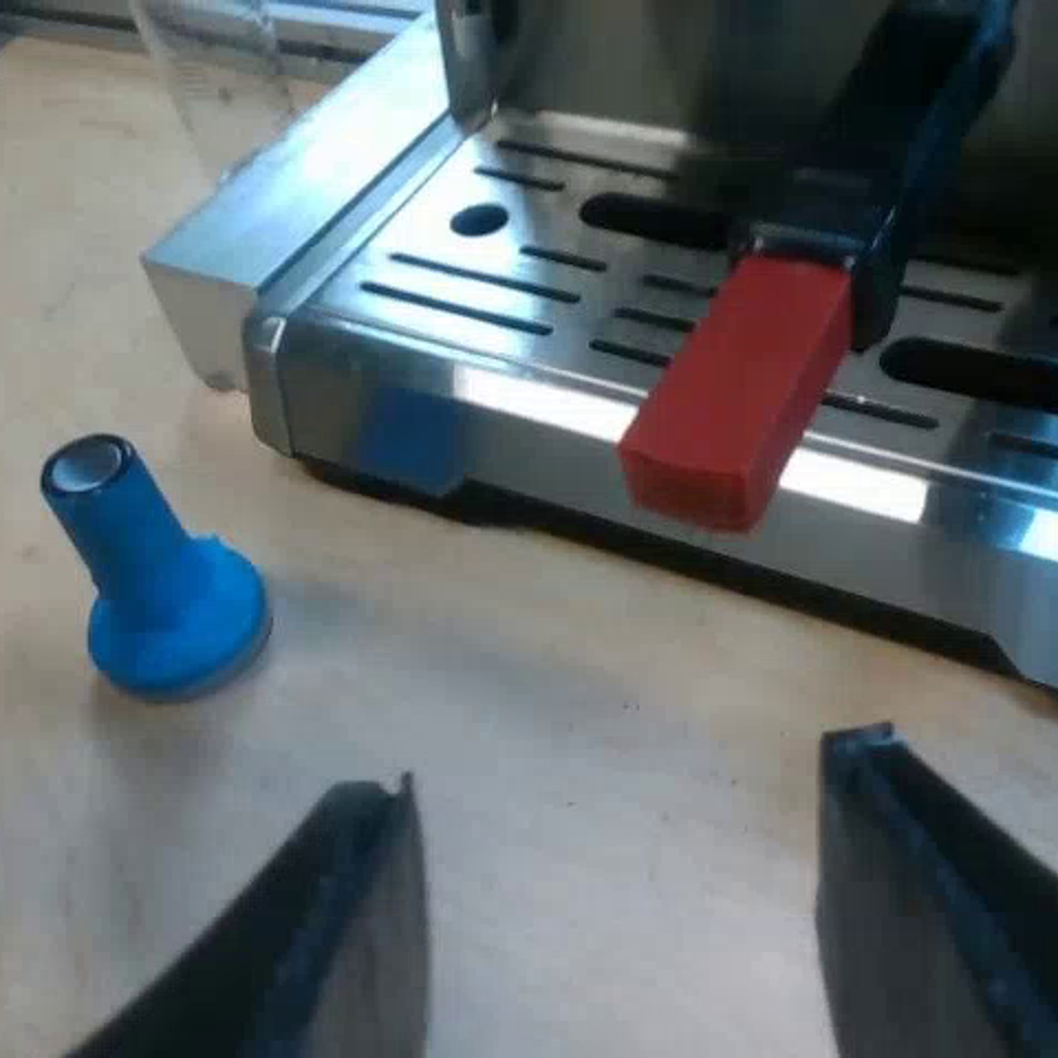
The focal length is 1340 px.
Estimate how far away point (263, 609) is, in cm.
38.6
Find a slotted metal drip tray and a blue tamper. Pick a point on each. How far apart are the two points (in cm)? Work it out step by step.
Slotted metal drip tray: pixel (525, 287), depth: about 39.0 cm
Blue tamper: pixel (150, 585), depth: about 36.0 cm
Gap in the image plane: about 13.0 cm
Depth gap = 39.0 - 36.0 = 3.0 cm
Straight-line distance = sqrt(gap in the image plane^2 + depth gap^2) = sqrt(13.0^2 + 3.0^2) = 13.3 cm
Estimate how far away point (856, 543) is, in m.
0.32
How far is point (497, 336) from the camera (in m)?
0.37
